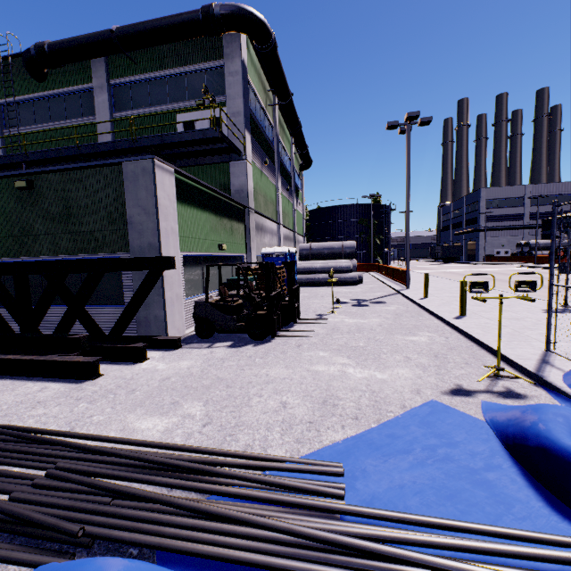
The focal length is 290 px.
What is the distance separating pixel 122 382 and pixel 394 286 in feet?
56.1

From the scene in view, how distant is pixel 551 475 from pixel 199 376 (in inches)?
205

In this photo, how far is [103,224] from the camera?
27.1 feet

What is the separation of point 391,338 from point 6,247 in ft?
39.6

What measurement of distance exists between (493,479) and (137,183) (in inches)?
357

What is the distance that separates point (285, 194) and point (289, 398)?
2421 centimetres

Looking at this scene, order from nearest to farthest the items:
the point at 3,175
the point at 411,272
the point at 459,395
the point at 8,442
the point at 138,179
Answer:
the point at 8,442 < the point at 459,395 < the point at 138,179 < the point at 3,175 < the point at 411,272

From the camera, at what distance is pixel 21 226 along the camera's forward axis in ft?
29.0

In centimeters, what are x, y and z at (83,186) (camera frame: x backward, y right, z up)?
(-828, -586, 286)

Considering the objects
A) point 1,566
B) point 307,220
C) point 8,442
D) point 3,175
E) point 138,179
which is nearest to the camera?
point 1,566

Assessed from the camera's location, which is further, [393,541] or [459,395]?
[459,395]

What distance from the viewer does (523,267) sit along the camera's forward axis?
124ft

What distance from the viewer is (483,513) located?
2.44 m

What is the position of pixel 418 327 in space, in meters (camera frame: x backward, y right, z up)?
(-8.88, 4.15, -1.32)

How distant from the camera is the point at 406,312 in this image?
11242 mm

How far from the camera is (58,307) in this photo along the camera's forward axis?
29.1 ft

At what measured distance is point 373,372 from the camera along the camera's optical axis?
564 centimetres

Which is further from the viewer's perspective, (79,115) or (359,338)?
(79,115)

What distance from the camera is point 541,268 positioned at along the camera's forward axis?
34.3m

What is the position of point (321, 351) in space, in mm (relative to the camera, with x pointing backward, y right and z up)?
(-6977, 883, -1624)

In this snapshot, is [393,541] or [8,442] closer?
[393,541]

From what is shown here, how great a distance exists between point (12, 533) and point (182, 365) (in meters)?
3.97

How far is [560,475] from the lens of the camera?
8.24 feet
